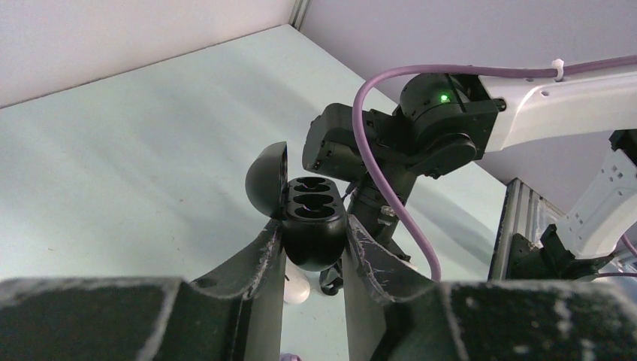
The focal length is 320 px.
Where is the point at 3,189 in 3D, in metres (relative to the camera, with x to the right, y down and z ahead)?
(-0.359, 0.010, 0.362)

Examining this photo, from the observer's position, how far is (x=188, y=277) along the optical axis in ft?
1.25

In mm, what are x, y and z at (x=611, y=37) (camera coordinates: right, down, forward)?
(547, -268, 603)

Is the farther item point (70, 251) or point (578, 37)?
point (578, 37)

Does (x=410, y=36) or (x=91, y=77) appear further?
(x=410, y=36)

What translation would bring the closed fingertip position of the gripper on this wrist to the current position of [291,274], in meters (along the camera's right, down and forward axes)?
(-0.036, 0.099, 0.259)

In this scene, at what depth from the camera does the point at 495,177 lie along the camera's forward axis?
2.793ft

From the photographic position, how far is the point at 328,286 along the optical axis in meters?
0.43

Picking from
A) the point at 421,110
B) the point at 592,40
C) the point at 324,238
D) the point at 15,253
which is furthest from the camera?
the point at 592,40

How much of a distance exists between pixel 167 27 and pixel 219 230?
38.0cm

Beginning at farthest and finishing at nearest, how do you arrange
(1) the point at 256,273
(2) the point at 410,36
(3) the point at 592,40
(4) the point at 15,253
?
(2) the point at 410,36 > (3) the point at 592,40 > (4) the point at 15,253 > (1) the point at 256,273

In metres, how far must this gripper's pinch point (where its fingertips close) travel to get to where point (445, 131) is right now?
0.17

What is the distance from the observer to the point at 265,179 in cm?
13.2

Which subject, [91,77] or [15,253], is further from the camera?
[91,77]

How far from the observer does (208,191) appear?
46.1cm

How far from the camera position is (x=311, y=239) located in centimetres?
11.3

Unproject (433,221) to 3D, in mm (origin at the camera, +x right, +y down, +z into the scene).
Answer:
(213, 77, 609)

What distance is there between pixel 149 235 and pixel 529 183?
0.86m

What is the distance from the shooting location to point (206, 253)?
1.337ft

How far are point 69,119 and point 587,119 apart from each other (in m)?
0.60

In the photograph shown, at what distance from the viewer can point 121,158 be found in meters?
0.44

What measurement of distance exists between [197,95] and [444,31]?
1.839ft

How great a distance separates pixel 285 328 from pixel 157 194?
24.0 cm

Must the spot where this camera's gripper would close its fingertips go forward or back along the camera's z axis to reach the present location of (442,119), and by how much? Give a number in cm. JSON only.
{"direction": "forward", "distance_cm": 11.2}

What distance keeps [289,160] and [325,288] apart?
227 millimetres

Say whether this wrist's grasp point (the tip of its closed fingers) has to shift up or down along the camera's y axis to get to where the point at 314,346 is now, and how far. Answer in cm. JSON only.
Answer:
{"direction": "down", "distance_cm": 18.1}

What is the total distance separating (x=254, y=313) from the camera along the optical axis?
65mm
